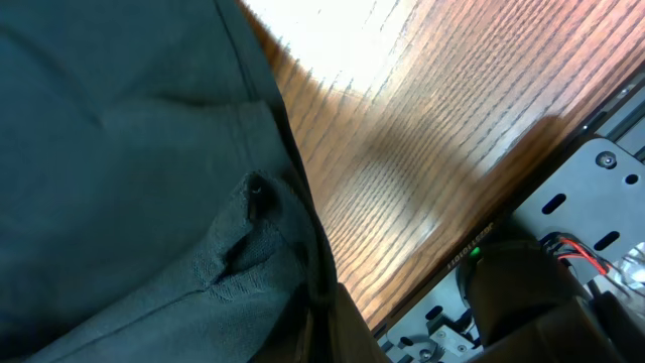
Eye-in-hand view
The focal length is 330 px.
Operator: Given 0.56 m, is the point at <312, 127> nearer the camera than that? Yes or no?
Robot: Yes.
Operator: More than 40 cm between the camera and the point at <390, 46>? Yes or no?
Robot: No.
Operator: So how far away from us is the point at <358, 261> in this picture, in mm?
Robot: It's roughly 273 mm from the lens.
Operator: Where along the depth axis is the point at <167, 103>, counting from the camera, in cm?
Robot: It's 24.9 cm away.
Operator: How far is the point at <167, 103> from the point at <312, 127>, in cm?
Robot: It's about 11.3 cm.
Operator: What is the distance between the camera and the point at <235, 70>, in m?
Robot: Depth: 0.239 m.
